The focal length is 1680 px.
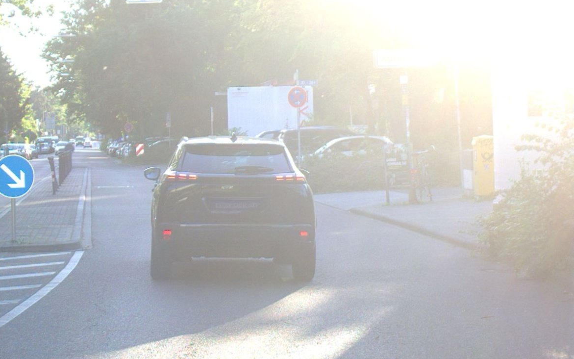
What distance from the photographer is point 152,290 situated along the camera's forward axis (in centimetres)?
1676

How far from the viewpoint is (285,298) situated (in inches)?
635

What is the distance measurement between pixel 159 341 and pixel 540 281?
6882mm

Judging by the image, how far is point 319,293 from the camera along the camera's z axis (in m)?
16.7

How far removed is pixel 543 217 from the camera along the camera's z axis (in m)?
18.8

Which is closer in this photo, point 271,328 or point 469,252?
point 271,328

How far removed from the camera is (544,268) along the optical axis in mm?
18529

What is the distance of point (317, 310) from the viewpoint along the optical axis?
1493 centimetres

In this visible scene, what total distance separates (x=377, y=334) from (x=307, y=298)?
3.02m

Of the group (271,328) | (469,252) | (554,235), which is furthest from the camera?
(469,252)

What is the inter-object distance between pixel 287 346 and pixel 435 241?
12.8m

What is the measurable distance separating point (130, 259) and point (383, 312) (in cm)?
656

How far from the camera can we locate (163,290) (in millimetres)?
16754

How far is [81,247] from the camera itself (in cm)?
2284

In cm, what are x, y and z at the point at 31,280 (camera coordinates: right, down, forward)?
(-271, 107, 1775)

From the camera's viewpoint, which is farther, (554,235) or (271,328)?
(554,235)

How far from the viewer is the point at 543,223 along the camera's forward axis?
18946 millimetres

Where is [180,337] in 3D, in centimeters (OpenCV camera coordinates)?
(-82, 122, 1303)

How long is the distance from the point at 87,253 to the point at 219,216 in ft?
17.6

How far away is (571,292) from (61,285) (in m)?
5.20

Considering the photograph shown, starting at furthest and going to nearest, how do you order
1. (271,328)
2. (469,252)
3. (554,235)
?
(469,252) → (554,235) → (271,328)

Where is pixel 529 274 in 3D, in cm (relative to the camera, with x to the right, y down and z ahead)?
(272, 106, 1897)
